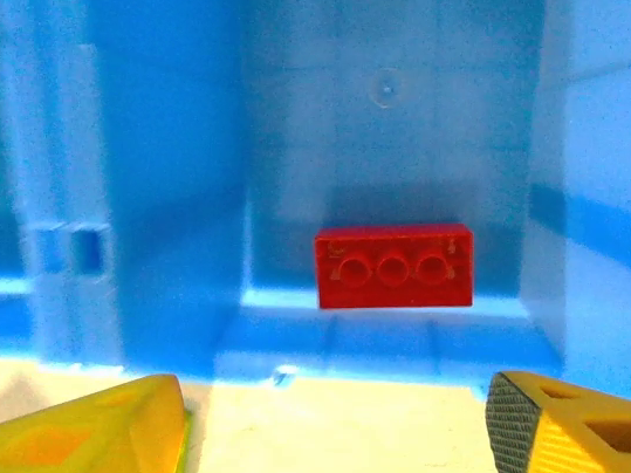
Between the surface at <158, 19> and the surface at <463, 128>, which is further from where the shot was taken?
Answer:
the surface at <463, 128>
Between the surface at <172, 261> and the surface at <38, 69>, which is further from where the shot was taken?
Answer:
the surface at <172, 261>
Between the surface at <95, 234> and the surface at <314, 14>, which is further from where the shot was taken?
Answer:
the surface at <314, 14>
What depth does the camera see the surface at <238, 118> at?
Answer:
19.8 cm
